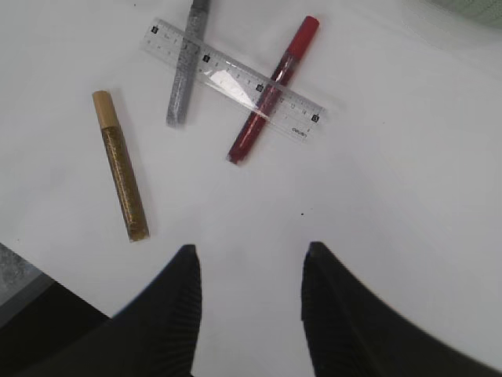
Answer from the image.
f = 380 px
> After a horizontal mirror of the image, is the gold glue stick located at (x=121, y=166) found to the right or left of the silver glue pen located at (x=198, y=17)?
1: left
2: right
2
> If each object's y is its pixel distance from the top edge of the image, which is farther from zero, the silver glue pen located at (x=198, y=17) or the gold glue stick located at (x=121, y=166)?
1: the gold glue stick
2: the silver glue pen
1
> A curtain is lowered over the photo from its top edge. Which of the silver glue pen located at (x=198, y=17) or the gold glue stick located at (x=121, y=166) gets covered first?
1: the gold glue stick
2: the silver glue pen
2
> A cursor meant for the silver glue pen located at (x=198, y=17) was placed on the ruler located at (x=295, y=117) by mistake. Which direction, as seen in this photo, corrects it: right or left?
1: left
2: right
1
> If this photo were printed on thin paper and viewed from the printed side, on which side would the gold glue stick located at (x=121, y=166) be: right or left?
1: left
2: right
1
